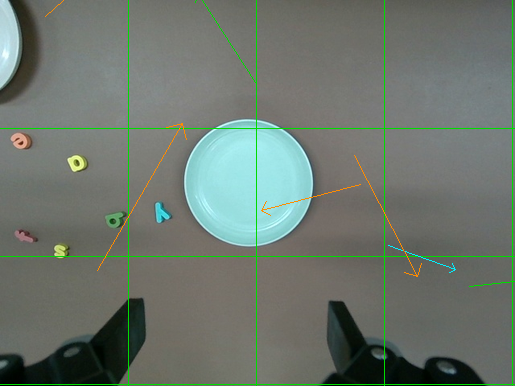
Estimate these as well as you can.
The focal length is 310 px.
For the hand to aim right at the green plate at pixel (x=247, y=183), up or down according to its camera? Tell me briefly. Shift up.
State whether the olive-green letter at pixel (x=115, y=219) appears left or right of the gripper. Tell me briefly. Left for the olive-green letter at pixel (x=115, y=219).
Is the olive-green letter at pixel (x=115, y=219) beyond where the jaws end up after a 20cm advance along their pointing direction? yes
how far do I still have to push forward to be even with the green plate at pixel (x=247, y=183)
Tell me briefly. Estimated 34.2cm.
